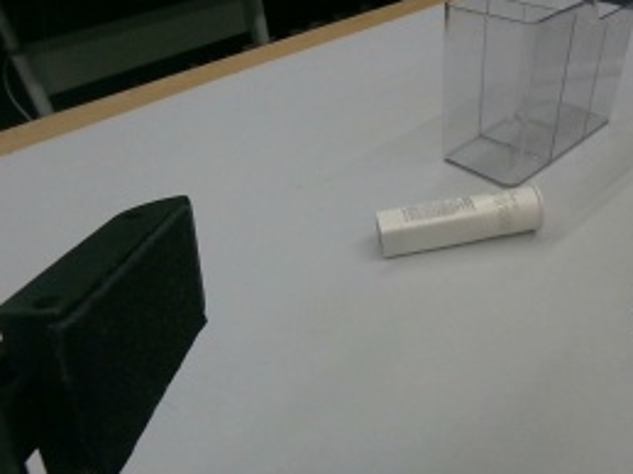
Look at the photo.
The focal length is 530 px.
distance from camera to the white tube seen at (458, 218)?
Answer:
274 mm
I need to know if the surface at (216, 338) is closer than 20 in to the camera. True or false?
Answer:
true
